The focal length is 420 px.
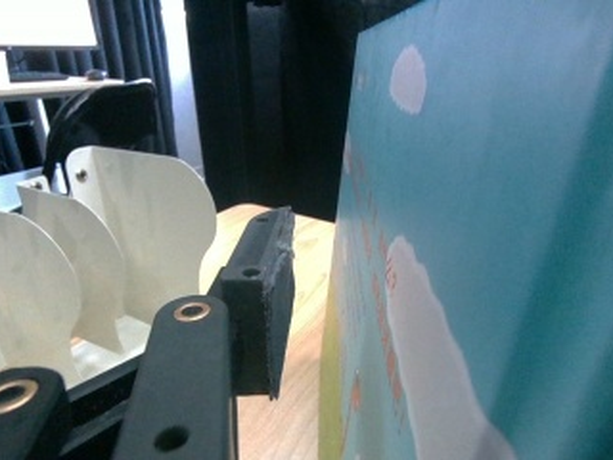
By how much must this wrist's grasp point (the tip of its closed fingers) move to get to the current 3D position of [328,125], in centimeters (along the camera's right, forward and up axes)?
(6.1, 130.0, 36.2)

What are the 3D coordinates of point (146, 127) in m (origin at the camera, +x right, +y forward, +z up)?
(-0.424, 1.123, 0.273)

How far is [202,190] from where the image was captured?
0.314 m

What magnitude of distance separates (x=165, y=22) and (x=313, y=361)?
2.165 meters

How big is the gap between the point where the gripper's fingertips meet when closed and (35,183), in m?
0.314

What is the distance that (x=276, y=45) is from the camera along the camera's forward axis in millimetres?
1439

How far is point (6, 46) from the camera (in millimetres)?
1478

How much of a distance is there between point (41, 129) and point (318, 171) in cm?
111.9

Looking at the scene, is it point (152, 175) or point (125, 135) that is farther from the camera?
point (125, 135)

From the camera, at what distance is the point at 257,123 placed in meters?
1.544

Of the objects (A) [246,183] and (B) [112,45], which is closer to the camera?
(A) [246,183]

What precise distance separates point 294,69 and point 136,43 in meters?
0.995

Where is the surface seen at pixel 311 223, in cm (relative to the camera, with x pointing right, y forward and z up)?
(0.8, 64.0, 1.0)

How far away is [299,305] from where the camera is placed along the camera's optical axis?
1.452ft

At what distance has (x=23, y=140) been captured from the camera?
1.750m

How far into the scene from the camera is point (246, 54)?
143.8 centimetres

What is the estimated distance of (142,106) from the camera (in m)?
1.068

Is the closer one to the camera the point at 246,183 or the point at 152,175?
the point at 152,175

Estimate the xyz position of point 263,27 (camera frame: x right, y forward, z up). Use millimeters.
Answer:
(-146, 1423, 690)

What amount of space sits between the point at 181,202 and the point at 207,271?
19.8 cm

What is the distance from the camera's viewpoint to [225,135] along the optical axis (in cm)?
151.1

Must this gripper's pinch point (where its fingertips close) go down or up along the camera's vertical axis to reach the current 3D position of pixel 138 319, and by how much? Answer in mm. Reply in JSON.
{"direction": "down", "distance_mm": 80}

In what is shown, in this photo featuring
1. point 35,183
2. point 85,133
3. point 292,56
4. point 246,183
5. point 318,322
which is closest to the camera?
point 35,183

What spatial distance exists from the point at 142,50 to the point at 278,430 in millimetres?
2128

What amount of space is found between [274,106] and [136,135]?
0.572 m

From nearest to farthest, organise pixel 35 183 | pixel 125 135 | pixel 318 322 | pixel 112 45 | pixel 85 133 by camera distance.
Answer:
1. pixel 35 183
2. pixel 318 322
3. pixel 85 133
4. pixel 125 135
5. pixel 112 45
